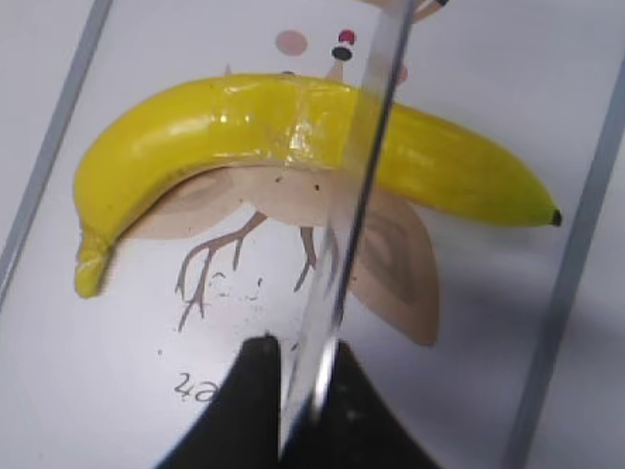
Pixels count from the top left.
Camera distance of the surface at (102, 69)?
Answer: It's about 29.4 centimetres away.
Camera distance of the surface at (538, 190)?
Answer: It's about 24.9 centimetres away.
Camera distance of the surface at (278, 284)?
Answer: It's about 28.2 centimetres away.
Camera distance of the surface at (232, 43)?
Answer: It's about 28.9 centimetres away.
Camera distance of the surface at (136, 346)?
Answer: It's about 28.7 centimetres away.
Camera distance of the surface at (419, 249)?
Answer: It's about 27.8 centimetres away.
